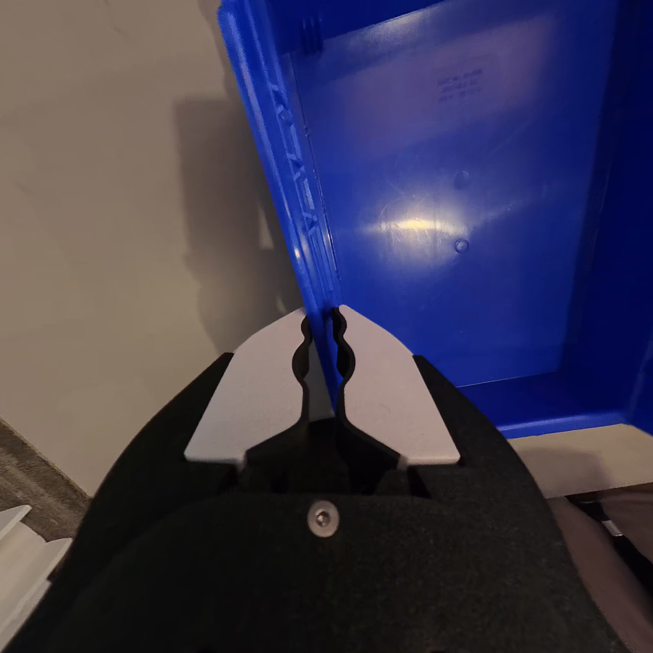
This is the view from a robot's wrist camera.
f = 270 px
the blue bin located at (x=459, y=212) depth:
188 mm.
the spot at (x=223, y=67) camera distance:
160 mm.
the spot at (x=26, y=236) depth beyond the spot at (x=60, y=15):
53 mm.
